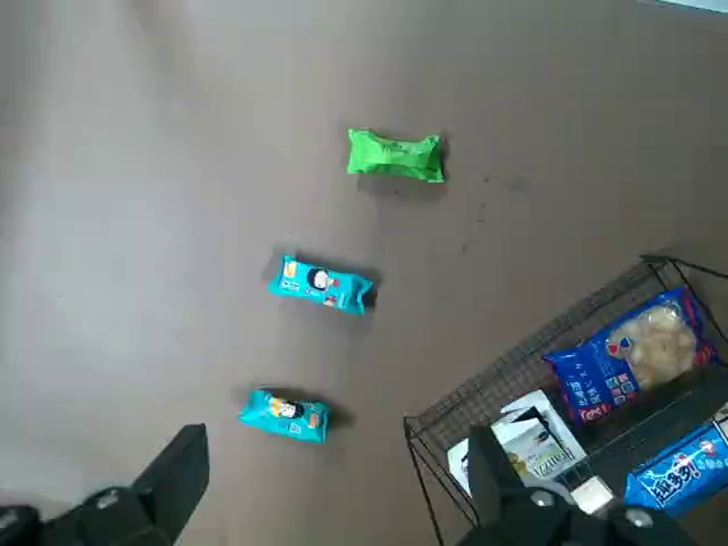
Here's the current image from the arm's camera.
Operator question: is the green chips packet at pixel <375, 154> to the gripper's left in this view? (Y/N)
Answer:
N.
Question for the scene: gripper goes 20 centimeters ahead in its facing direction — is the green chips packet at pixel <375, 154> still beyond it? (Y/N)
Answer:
Y.
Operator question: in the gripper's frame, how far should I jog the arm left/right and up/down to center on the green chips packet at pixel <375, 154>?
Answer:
2.0 centimeters right; 15.8 centimeters up.
